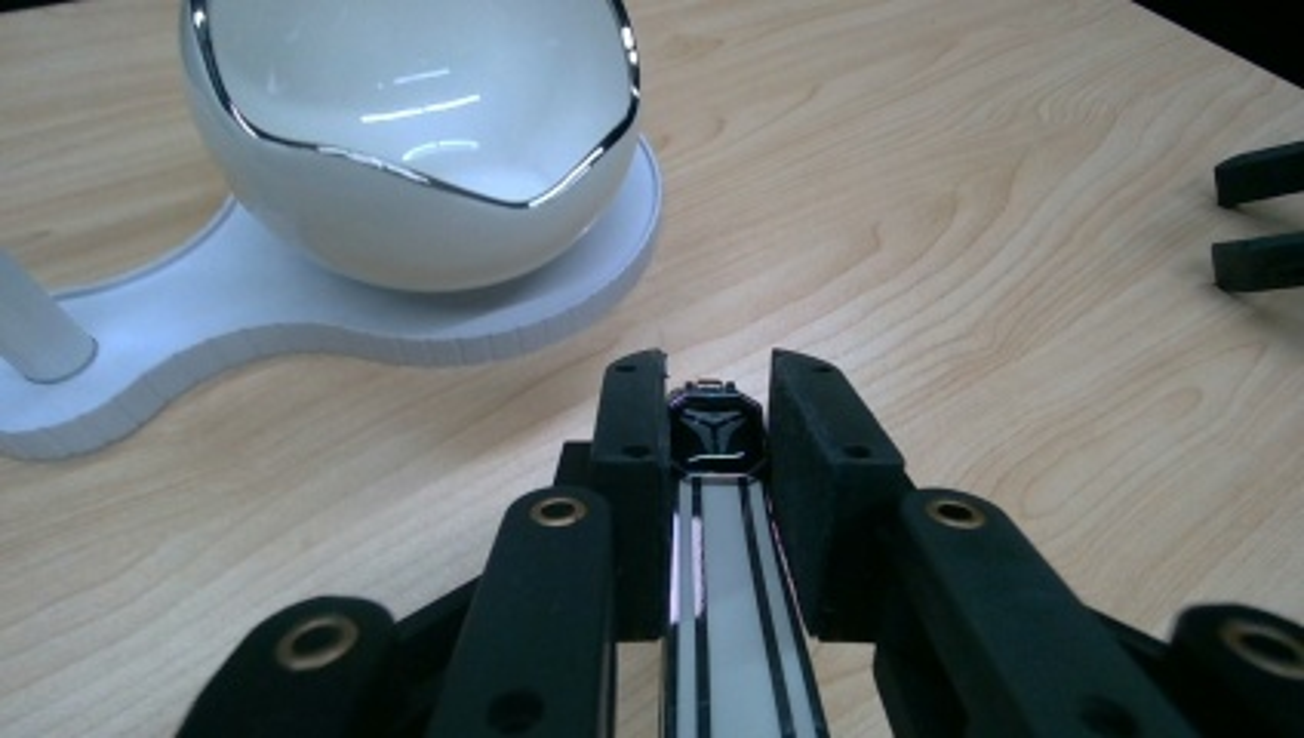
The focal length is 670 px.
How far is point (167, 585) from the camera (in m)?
0.186
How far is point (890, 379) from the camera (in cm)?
25.0
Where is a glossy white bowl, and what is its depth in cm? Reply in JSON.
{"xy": [419, 124], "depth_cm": 26.0}
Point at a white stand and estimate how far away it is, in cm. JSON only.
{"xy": [232, 302], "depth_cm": 22.7}
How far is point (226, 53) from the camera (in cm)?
19.3
